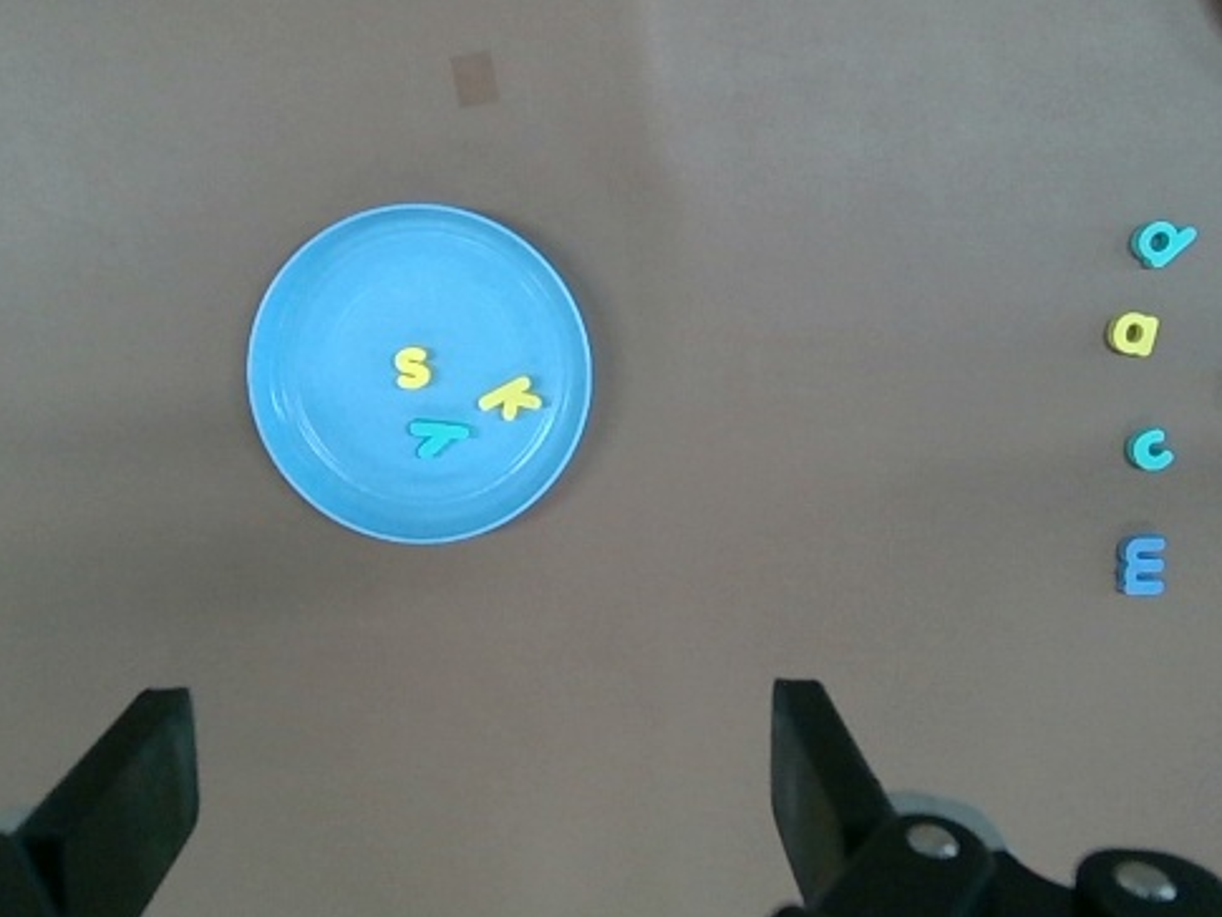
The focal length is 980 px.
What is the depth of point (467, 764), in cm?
61.5
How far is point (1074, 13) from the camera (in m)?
0.56
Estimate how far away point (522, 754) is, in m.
0.61
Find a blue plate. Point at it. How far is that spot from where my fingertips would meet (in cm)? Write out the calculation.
Where the fingertips would meet: pixel (488, 702), depth ≈ 16.4 cm
Blue plate: pixel (422, 353), depth ≈ 57.6 cm
Forward = object depth - fingertip depth = 57.6 - 16.4 = 41.2 cm
Right of the fingertips ≈ -6.5 cm
Down from the fingertips ≈ -5.0 cm
Straight-line distance = √(forward² + right² + down²) = √(41.2² + (-6.5)² + (-5.0)²) = 42.0 cm
